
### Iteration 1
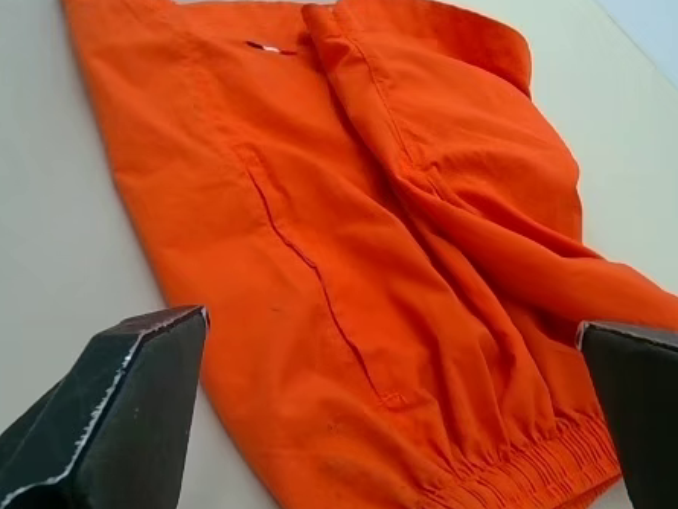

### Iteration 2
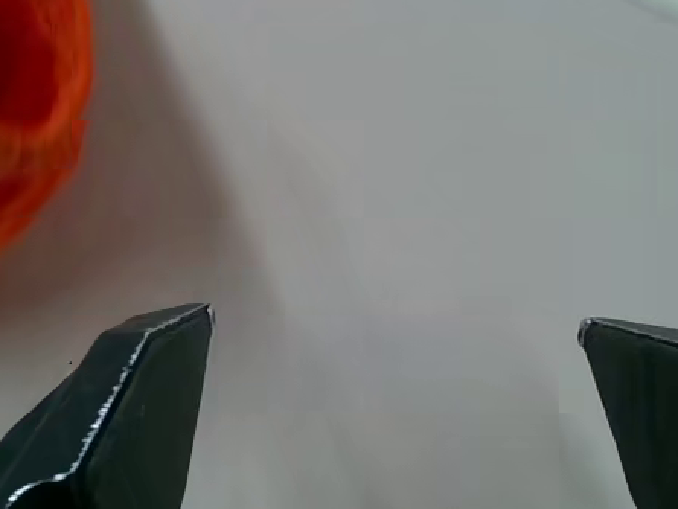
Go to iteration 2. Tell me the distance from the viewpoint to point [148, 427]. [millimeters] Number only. 68
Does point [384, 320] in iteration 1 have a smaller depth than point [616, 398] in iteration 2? no
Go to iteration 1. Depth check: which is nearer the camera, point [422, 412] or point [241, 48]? point [422, 412]
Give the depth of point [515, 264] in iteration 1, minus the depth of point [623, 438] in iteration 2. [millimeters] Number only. 180
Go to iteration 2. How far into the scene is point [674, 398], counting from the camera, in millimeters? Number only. 73
